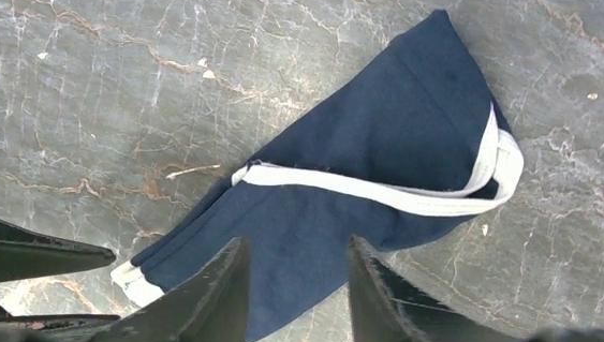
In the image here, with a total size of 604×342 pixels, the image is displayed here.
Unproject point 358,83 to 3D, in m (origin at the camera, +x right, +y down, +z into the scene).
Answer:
(0.027, -0.042, 0.224)

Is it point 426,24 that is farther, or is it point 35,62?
point 35,62

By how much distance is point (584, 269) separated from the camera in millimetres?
209

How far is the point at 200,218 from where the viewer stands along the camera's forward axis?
0.803ft

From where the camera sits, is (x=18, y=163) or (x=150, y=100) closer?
(x=150, y=100)

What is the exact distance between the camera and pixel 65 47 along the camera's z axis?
0.902 ft

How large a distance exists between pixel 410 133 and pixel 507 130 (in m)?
0.044

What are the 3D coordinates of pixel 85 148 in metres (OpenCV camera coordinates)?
(-0.129, -0.013, 0.276)

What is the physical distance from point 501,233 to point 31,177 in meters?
0.274

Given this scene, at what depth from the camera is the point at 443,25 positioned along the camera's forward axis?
21.1 cm

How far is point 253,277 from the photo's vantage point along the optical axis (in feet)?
0.778

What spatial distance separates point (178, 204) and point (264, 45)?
100mm

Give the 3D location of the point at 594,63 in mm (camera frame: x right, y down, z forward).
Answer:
(128, -47, 203)

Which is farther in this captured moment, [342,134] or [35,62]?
[35,62]

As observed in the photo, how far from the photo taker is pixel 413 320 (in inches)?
3.18

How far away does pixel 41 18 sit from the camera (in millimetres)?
278

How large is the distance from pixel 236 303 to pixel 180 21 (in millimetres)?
188

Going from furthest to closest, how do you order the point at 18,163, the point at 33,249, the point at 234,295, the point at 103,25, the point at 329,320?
the point at 18,163
the point at 103,25
the point at 329,320
the point at 33,249
the point at 234,295

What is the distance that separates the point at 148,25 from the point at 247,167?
0.326 ft

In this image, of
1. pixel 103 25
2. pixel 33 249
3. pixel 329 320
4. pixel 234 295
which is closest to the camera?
pixel 234 295

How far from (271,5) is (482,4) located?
0.101 m

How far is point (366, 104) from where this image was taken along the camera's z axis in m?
0.222

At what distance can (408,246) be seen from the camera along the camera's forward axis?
0.226 metres
